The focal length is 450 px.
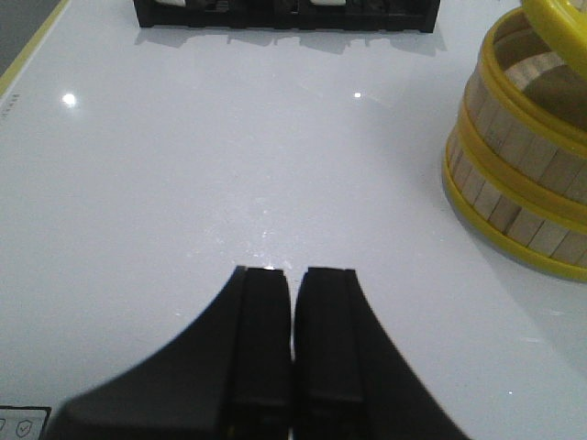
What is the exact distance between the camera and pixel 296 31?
62.1cm

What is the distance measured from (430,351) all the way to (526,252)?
0.119 meters

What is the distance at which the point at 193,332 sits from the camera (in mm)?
83

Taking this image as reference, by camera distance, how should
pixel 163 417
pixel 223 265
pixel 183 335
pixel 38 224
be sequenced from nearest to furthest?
pixel 163 417
pixel 183 335
pixel 223 265
pixel 38 224

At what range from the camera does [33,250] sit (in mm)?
381

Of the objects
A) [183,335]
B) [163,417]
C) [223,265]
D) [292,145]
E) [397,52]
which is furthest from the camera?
[397,52]

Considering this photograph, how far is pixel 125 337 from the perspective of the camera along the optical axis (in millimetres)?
331

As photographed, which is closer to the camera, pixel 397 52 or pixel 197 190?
pixel 197 190

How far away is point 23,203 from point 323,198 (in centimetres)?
27.5

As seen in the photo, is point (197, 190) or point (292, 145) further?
point (292, 145)

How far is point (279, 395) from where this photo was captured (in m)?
0.072

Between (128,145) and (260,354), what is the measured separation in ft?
1.411

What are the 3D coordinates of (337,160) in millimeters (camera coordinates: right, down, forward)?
(43, -39, 456)

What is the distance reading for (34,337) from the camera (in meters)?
0.330

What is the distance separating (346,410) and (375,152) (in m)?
0.408

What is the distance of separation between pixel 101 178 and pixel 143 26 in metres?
0.287

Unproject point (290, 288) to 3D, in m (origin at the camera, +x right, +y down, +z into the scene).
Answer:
(-0.003, 0.070, 0.355)

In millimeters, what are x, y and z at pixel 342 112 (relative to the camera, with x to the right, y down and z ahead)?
(54, -99, 507)

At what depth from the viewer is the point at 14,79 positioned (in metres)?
0.545

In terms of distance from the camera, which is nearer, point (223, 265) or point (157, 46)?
point (223, 265)

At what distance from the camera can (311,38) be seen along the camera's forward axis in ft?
1.998

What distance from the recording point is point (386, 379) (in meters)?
0.076
